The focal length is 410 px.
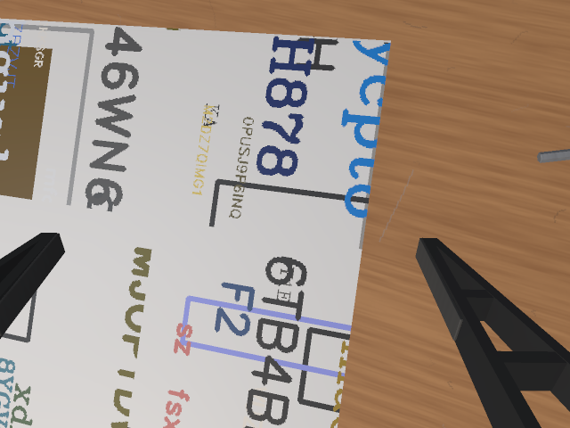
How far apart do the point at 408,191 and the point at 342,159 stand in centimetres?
2.9

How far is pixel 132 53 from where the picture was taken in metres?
0.13

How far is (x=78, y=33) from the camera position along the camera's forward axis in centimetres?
13.2

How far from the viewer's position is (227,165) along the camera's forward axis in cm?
12.2

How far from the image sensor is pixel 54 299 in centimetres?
13.1

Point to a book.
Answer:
[184,222]

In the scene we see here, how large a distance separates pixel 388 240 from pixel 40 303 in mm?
114

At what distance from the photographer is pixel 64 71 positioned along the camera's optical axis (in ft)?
0.43

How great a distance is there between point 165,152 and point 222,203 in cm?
2.4

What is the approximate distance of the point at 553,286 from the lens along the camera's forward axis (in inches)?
4.84

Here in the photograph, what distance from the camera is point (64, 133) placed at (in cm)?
13.2

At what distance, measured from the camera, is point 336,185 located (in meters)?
0.12

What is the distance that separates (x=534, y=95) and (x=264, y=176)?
0.283 ft

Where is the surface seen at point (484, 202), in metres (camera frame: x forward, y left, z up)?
(0.127, -0.062, 0.003)

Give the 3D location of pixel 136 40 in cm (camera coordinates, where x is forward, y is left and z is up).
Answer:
(12.8, 4.6, 5.4)
